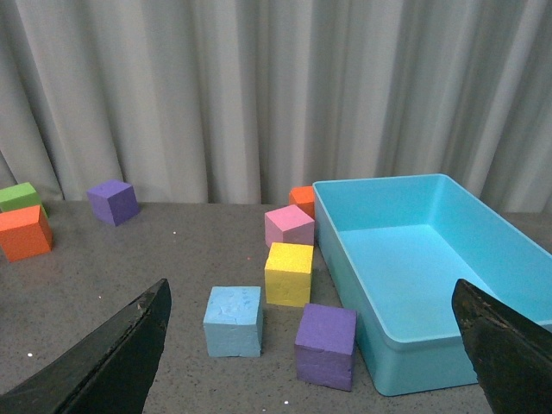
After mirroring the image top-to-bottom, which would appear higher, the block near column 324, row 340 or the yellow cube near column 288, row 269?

The block

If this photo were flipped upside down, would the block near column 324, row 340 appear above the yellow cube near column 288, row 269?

Yes

